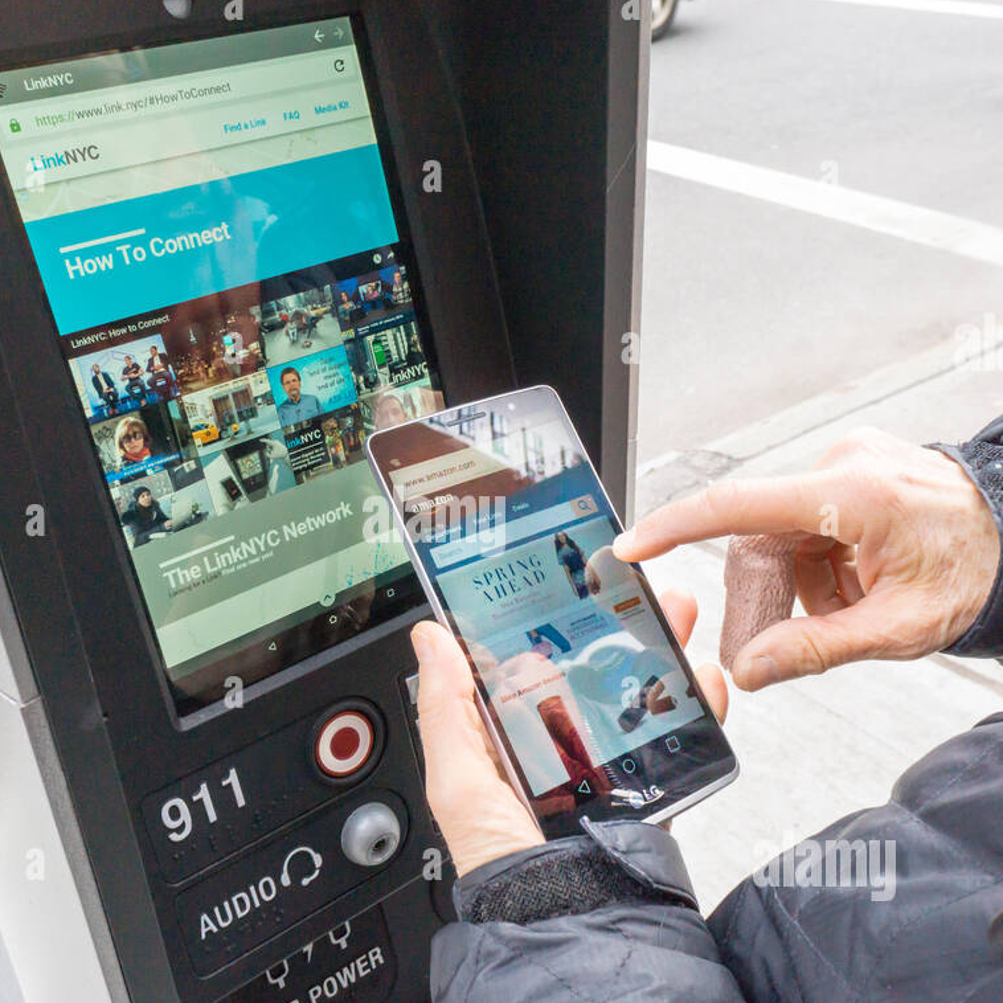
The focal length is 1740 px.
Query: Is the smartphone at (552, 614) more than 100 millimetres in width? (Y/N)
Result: N.
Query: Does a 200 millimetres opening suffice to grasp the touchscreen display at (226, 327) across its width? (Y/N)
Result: Y.
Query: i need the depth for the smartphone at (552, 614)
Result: Around 604 millimetres.
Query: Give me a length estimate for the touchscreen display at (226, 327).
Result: Around 204 millimetres.
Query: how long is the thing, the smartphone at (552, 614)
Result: Around 160 millimetres.
